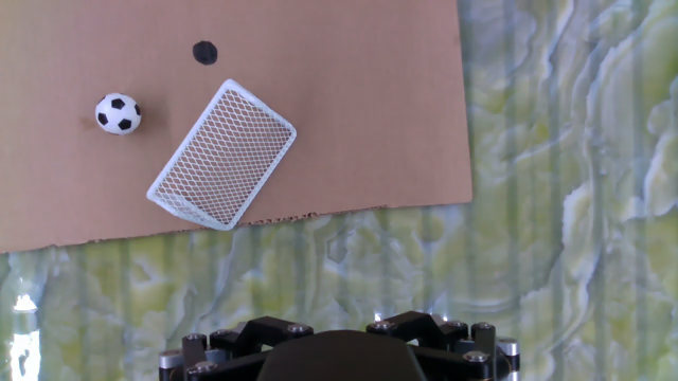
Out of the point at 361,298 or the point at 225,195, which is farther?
the point at 361,298

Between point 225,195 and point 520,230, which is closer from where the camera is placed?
point 225,195

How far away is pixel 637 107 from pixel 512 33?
0.444ft

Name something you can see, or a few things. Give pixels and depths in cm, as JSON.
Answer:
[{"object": "ball", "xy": [118, 113], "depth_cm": 39.8}]

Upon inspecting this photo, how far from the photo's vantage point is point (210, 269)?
444mm

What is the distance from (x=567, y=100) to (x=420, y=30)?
151mm

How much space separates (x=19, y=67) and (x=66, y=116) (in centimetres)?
6.2

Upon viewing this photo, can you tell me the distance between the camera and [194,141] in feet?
1.227

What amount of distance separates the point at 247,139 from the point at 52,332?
0.850ft

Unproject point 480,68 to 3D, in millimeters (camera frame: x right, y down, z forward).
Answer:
(127, -119, 443)

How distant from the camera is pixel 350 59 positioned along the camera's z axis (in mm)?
434

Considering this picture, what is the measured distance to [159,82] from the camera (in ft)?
1.419

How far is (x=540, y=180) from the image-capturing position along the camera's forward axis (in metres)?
0.447

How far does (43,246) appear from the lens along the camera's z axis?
1.434 feet

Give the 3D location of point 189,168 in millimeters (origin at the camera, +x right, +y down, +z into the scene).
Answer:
(-123, -23, 383)

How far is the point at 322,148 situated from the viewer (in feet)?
1.433

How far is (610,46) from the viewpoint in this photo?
443mm
